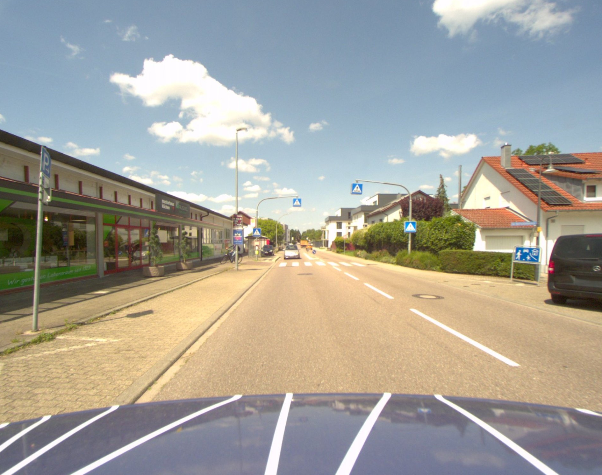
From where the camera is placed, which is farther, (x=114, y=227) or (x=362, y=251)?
(x=362, y=251)

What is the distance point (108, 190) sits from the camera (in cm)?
1264

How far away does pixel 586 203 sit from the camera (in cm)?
1679

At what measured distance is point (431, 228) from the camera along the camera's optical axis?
725 inches

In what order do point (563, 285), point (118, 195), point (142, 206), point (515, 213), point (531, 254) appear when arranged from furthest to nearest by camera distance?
1. point (515, 213)
2. point (142, 206)
3. point (118, 195)
4. point (531, 254)
5. point (563, 285)

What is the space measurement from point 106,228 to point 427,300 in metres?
13.0

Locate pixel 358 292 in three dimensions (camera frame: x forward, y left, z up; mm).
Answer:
(9686, -1886, -1838)

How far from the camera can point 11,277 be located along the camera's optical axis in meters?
8.12

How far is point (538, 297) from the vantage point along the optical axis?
31.6 feet

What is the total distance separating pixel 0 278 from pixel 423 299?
1225 cm

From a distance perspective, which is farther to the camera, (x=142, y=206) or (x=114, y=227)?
(x=142, y=206)

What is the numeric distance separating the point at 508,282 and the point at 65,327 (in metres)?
16.0

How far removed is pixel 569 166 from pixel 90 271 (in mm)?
29283

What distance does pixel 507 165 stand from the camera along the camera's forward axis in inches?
846

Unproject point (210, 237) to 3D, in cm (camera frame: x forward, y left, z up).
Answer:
(2848, 906, -6)

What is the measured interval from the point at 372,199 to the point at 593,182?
63.7m

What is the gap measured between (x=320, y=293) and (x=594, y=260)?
674 centimetres

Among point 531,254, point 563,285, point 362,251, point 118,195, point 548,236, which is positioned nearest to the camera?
point 563,285

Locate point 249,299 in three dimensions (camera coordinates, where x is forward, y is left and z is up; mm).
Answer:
(9004, 1644, -1958)

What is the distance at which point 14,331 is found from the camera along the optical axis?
4.87 meters

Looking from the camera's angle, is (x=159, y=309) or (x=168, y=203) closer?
(x=159, y=309)

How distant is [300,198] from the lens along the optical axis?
1045 inches

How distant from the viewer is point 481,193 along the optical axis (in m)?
24.3
